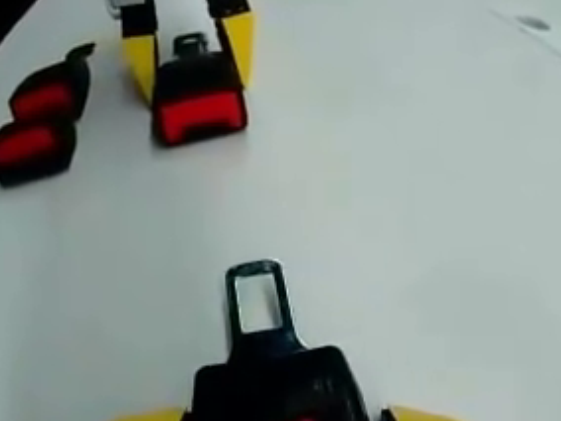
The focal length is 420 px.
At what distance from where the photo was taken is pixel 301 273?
0.168 metres

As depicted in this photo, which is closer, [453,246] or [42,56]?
[453,246]

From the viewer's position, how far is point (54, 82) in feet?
0.804

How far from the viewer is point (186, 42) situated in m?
0.325

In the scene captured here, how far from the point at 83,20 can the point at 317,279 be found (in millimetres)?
469

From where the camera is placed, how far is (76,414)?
128mm

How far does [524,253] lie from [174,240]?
0.524ft

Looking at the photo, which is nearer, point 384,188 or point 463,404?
point 463,404

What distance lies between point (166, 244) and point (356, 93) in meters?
0.156

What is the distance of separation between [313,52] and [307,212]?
0.558ft

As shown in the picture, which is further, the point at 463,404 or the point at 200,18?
the point at 200,18

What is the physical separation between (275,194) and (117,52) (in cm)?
25.3

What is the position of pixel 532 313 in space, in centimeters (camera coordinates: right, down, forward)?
(10.4, 4.1, 14.5)

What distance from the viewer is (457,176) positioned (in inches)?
7.98

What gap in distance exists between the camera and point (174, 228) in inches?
7.46

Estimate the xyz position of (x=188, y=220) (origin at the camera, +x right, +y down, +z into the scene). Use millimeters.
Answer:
(-43, 4, 193)

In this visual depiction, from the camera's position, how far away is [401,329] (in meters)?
0.147

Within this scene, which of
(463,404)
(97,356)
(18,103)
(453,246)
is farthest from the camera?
(18,103)

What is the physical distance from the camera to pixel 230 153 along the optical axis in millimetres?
225

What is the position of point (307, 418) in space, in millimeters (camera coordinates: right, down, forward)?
(7, 55, 101)

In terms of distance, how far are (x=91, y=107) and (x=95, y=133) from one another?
39mm

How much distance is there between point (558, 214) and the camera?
0.592 ft

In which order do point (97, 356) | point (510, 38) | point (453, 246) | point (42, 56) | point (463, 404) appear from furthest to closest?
1. point (42, 56)
2. point (510, 38)
3. point (453, 246)
4. point (97, 356)
5. point (463, 404)
